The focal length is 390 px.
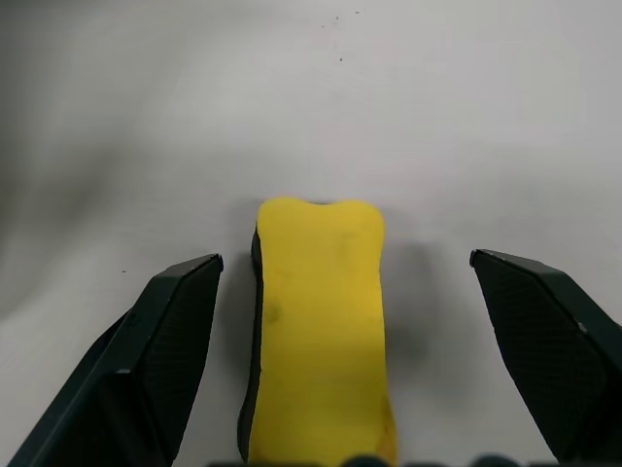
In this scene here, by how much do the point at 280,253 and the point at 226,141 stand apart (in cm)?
4.7

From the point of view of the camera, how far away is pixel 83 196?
11.2cm

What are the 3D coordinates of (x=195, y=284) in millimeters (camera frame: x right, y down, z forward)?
(-23, 11, 80)

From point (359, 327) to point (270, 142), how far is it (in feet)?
0.224

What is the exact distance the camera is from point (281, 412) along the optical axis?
0.080 metres

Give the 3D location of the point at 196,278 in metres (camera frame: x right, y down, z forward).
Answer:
(-0.023, 0.010, 0.081)

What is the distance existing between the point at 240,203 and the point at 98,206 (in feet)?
0.136

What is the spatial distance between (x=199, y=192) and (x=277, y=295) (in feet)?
0.150

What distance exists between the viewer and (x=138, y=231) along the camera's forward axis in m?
0.112

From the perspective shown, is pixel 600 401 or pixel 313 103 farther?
pixel 313 103

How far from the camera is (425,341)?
0.346 feet

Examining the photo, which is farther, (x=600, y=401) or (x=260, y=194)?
(x=260, y=194)

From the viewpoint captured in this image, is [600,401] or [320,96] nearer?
[600,401]

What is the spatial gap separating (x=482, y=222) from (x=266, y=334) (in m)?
0.079

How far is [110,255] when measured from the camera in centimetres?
10.8

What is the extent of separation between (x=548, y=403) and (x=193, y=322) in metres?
0.070

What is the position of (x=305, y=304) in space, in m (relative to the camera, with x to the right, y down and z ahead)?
(0.000, 0.017, 0.092)

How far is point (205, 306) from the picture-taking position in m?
0.084

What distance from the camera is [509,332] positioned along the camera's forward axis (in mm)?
83

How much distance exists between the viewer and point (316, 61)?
5.56 inches

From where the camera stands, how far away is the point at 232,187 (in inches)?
4.76
